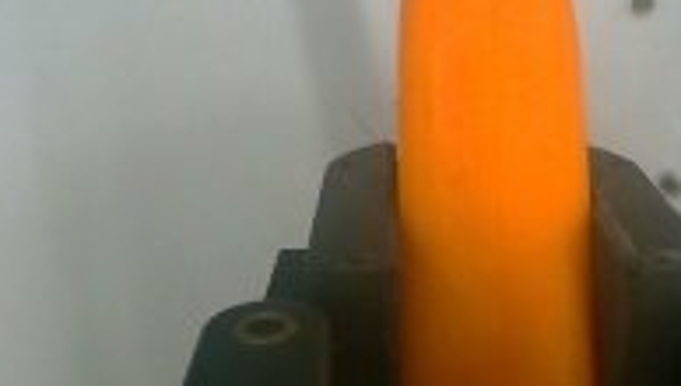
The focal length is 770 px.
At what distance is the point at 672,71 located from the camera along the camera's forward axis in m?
0.181

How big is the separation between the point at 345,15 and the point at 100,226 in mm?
80

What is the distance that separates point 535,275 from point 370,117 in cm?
12.1

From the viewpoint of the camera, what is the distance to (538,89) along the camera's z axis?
7.3 centimetres

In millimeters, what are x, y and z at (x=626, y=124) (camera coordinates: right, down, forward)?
(70, -17, 180)

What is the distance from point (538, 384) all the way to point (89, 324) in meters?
0.141

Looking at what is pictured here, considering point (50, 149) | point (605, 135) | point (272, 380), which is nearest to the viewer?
point (272, 380)

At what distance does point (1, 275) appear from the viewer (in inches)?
7.63

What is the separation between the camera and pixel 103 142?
0.198 metres

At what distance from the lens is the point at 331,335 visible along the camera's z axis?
7.3 centimetres

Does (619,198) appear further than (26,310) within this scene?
No

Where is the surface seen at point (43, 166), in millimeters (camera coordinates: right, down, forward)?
(-73, -6, 199)

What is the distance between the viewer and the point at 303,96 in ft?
0.635

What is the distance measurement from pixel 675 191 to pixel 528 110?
0.389 feet

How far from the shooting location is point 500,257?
7.1 cm

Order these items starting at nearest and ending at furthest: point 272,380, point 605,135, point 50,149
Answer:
point 272,380 → point 605,135 → point 50,149

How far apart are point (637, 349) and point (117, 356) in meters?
0.141

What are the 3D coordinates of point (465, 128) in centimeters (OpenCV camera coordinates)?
(1.2, -0.6, 7.3)

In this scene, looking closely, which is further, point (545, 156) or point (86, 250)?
point (86, 250)

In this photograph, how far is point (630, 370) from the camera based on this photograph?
72 millimetres

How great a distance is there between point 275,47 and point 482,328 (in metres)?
0.139

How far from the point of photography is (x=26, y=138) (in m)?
0.202

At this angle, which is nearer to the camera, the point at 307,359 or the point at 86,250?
the point at 307,359
